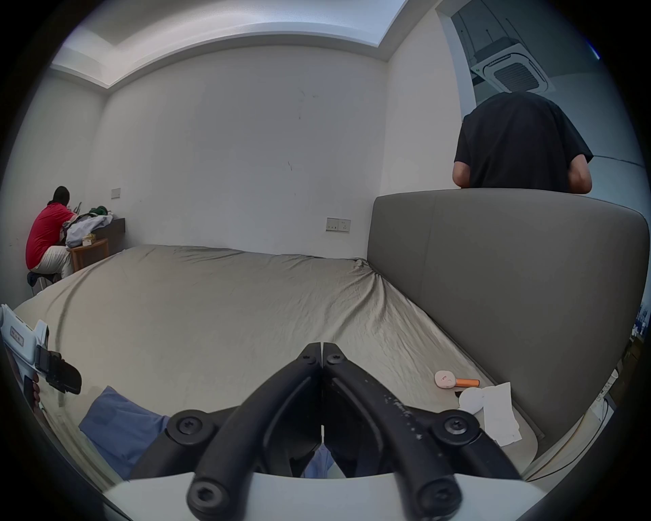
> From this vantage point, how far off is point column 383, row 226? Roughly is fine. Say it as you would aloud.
One thousand one hundred forty-seven millimetres.
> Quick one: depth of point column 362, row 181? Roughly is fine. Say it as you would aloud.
One thousand three hundred forty-one millimetres.
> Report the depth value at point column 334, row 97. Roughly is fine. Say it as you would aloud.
One thousand one hundred thirty-three millimetres.
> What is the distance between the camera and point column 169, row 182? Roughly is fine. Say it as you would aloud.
One thousand one hundred thirty-six millimetres.
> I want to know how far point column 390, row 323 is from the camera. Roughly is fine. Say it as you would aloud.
Six hundred thirty-nine millimetres.
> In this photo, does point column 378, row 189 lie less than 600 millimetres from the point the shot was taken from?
No.
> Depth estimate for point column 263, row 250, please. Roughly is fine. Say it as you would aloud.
One thousand three hundred ninety-five millimetres.
